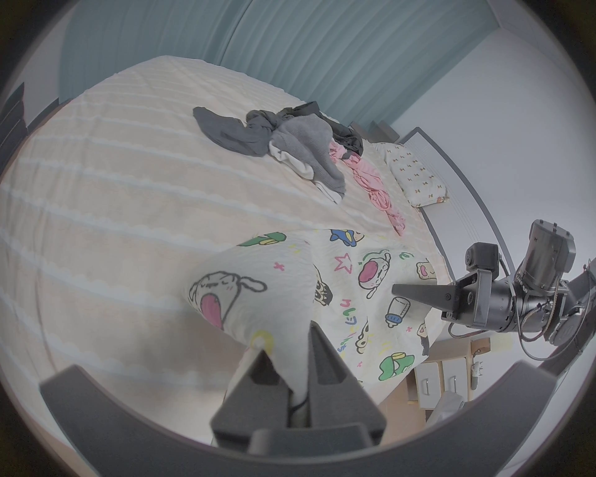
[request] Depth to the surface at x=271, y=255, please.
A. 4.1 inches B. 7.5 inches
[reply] A.
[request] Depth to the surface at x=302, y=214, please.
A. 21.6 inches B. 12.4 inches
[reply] B.
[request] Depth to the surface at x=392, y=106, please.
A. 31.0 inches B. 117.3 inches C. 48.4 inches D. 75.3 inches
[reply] C.
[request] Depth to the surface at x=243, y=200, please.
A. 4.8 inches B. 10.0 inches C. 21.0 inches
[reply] B.
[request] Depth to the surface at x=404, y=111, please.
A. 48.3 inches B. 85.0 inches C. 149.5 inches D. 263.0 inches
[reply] A.
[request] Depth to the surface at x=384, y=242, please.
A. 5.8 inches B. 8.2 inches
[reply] B.
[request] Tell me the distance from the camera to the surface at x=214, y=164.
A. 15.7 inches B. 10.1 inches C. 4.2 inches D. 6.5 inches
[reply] B.
